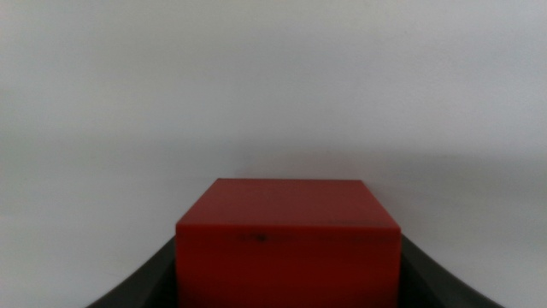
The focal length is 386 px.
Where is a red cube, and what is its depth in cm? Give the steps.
Location: (288, 241)
Edge pixels: (175, 243), (400, 243)
Apparent size = 400 - 175 = 225 px
True size ≈ 5.5 cm
Depth = focal length × true size / apparent size = 386 × 5.5 / 225 = 9.4 cm
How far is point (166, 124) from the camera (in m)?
0.143
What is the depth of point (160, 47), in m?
0.138
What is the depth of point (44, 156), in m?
0.154
